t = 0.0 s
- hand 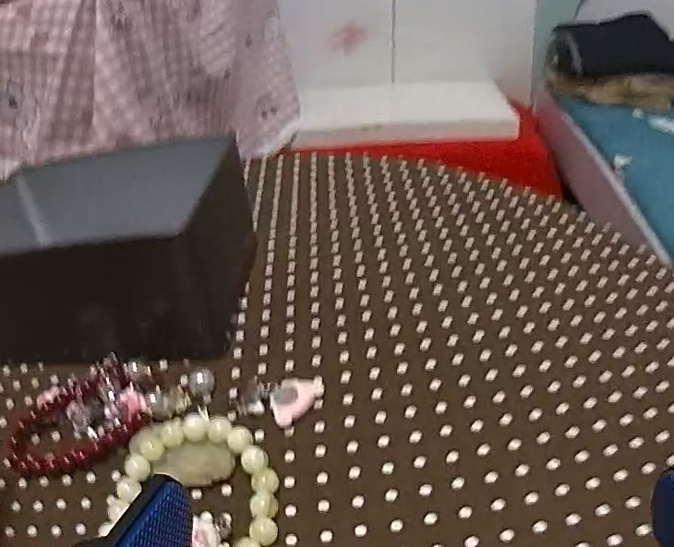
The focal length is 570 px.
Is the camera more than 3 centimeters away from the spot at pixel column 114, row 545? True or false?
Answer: True
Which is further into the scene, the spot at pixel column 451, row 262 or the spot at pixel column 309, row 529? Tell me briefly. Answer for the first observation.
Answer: The spot at pixel column 451, row 262 is more distant.
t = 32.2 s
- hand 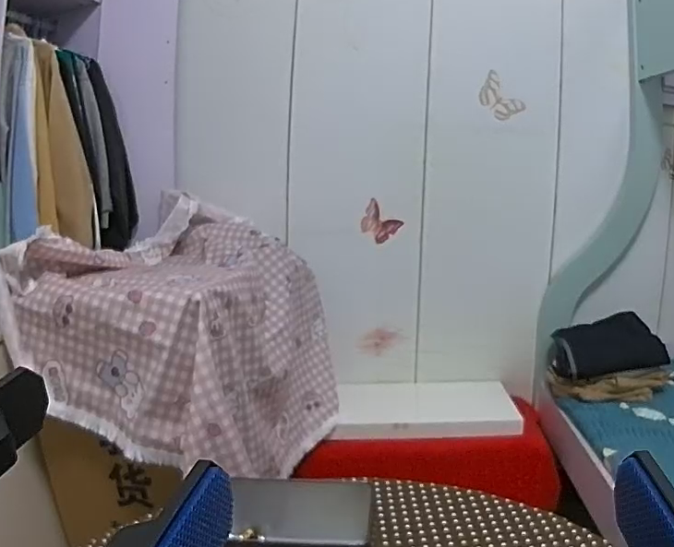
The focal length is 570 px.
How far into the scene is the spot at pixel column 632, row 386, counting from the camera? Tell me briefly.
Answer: I'd say 139.6 centimeters.
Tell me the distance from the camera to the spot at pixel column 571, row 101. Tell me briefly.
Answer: 159.1 centimeters.
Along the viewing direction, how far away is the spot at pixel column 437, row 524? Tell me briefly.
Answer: It's about 50.7 centimeters away.
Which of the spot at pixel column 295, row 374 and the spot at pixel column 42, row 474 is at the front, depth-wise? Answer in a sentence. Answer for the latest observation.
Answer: The nearer one is the spot at pixel column 42, row 474.
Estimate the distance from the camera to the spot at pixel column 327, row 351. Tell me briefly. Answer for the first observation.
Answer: Approximately 25.1 centimeters.
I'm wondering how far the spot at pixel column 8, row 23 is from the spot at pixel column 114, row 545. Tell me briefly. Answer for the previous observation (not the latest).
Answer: The distance is about 88.5 centimeters.
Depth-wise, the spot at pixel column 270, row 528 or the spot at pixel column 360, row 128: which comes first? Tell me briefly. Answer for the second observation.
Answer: The spot at pixel column 270, row 528 sits closer.
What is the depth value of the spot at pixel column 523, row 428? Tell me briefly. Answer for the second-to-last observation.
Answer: About 20.4 centimeters.
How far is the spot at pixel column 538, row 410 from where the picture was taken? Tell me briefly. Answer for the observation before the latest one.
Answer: Close to 21.0 centimeters.
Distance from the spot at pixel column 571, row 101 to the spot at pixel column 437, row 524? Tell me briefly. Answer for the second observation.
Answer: I'd say 146.7 centimeters.
